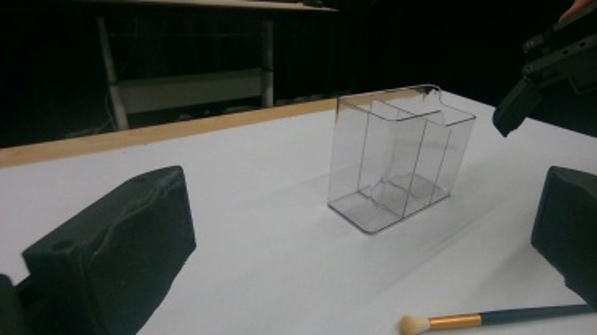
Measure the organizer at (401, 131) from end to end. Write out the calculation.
Real size ≈ 13.2 cm
Opposite edges: (394, 223), (408, 88)
Size in the image = √((408 - 394)² + (223 - 88)²) = 136 px
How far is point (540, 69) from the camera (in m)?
0.244
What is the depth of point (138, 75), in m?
1.514
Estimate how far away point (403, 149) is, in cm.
26.2
